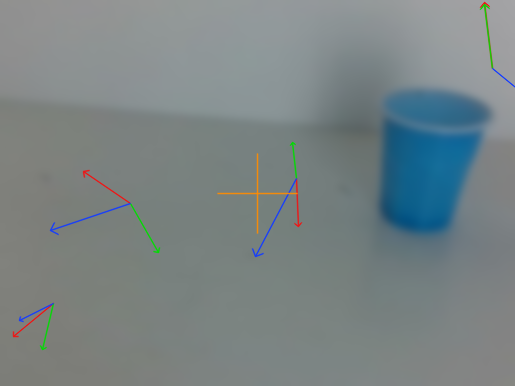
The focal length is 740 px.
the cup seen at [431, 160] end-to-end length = 9.3 centimetres
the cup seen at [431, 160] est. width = 5.5 centimetres
